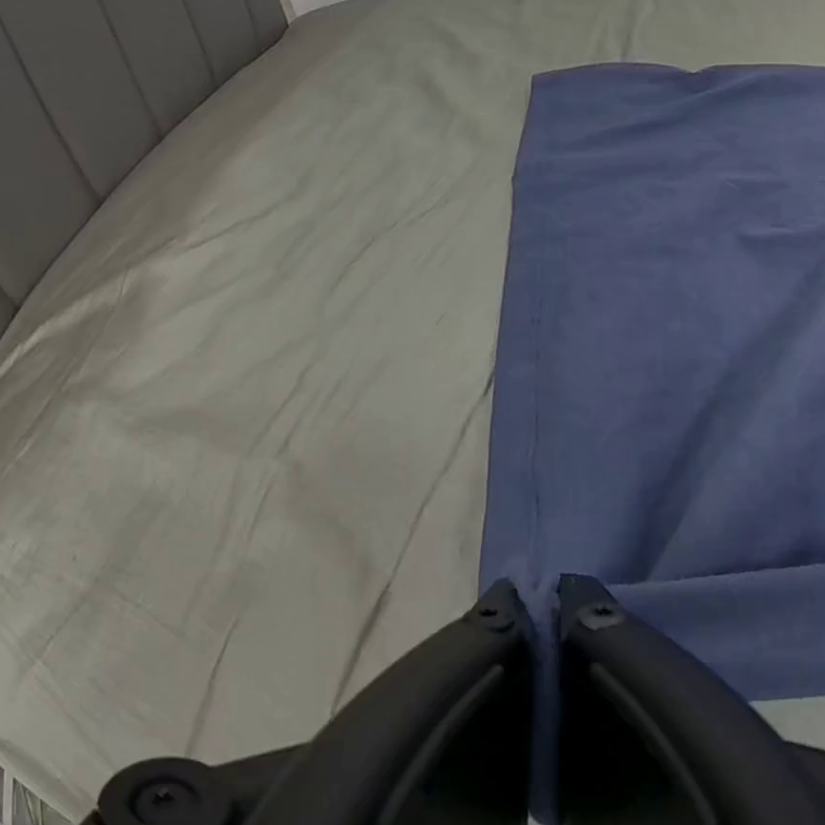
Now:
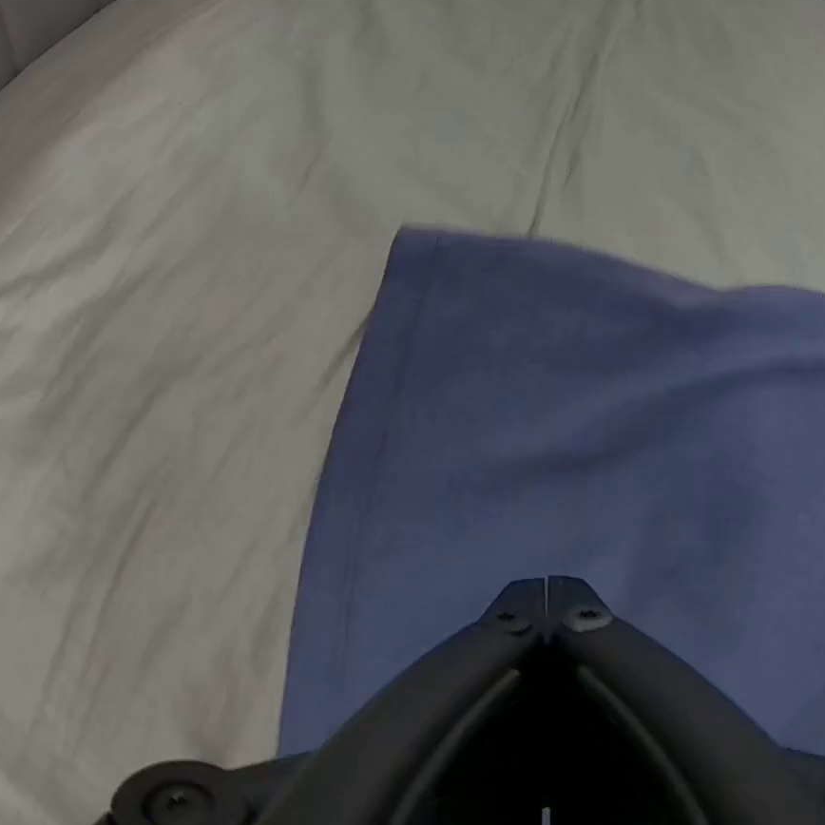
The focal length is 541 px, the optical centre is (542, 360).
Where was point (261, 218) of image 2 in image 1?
[422, 153]
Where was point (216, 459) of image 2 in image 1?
[422, 263]
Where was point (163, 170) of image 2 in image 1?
[334, 148]
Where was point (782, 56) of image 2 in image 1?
[779, 8]
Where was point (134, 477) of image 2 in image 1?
[360, 286]
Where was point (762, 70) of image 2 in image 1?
[763, 19]
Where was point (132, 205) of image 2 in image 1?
[317, 169]
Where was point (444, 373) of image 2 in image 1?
[570, 195]
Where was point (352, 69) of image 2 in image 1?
[456, 73]
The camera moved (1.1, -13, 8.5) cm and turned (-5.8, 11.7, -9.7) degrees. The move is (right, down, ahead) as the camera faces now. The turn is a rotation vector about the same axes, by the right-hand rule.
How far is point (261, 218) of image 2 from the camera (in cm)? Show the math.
Match in image 1: (422, 153)
Lens distortion: too large to triangulate
Estimated depth ≈ 23.8 cm
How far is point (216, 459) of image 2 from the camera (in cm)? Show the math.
Match in image 1: (422, 263)
Lens distortion: too large to triangulate
Estimated depth ≈ 17.3 cm
